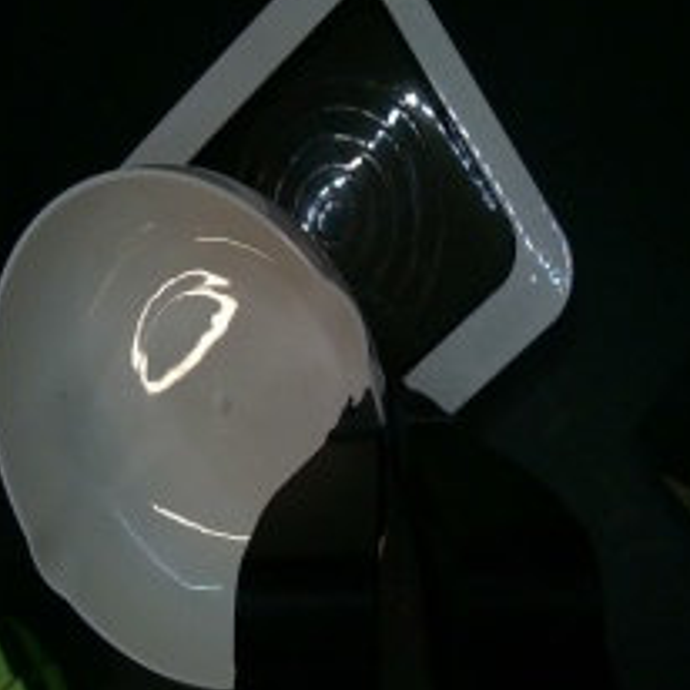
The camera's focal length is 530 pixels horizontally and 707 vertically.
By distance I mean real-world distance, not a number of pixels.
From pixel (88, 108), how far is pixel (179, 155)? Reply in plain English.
A straight line from pixel (88, 108) to pixel (179, 155) would be 81 millimetres long.
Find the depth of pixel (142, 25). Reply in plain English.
Pixel (142, 25) has a depth from the camera of 276 millimetres.
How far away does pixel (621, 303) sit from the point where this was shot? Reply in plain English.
The distance from the camera to pixel (621, 303) comes out to 219 millimetres.
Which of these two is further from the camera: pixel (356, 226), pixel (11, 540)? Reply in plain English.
Comparing pixel (356, 226) with pixel (11, 540), the object at greater depth is pixel (11, 540).
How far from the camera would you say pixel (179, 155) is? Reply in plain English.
The range from the camera to pixel (179, 155) is 238 millimetres.
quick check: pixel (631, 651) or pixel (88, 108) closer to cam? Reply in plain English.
Checking pixel (631, 651) against pixel (88, 108), the one with less depth is pixel (631, 651).
